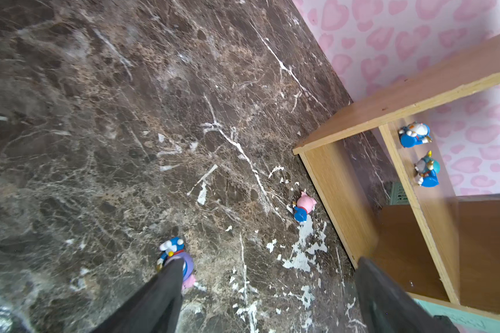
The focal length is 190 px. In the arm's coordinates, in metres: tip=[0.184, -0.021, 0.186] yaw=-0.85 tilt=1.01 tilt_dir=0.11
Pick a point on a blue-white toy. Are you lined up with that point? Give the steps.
Blue-white toy: pixel (172, 249)
Spot straight below the gripper: (172, 244)
Offset right in the picture ≈ 0.002 m
Offset up in the picture ≈ -0.006 m
Picture right, in the arm's axes = (cos(yaw), sin(yaw)) = (cos(-0.85), sin(-0.85)) = (0.660, -0.751)
Picture up, in the arm's axes = (-sin(yaw), cos(yaw)) = (0.751, 0.660)
Move = offset right × picture right + offset up × picture up = 0.002 × (0.660, -0.751) + (-0.006) × (0.751, 0.660) = (-0.003, -0.005) m
Target = tip + move = (0.184, -0.021) + (-0.003, -0.005) = (0.181, -0.026) m
Distance to move = √((-0.003)² + (-0.005)²) = 0.006 m
Lined up (within 0.02 m)? 0.006 < 0.02, so yes
